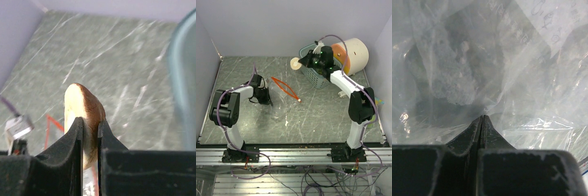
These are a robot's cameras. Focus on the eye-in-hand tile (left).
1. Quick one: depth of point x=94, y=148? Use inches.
5.2 inches, roughly.
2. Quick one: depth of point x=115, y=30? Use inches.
19.1 inches, roughly.
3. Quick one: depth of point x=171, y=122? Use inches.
13.1 inches, roughly.
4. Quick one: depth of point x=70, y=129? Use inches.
4.7 inches, roughly.
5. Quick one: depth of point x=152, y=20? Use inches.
17.1 inches, roughly.
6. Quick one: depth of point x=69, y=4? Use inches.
23.3 inches, roughly.
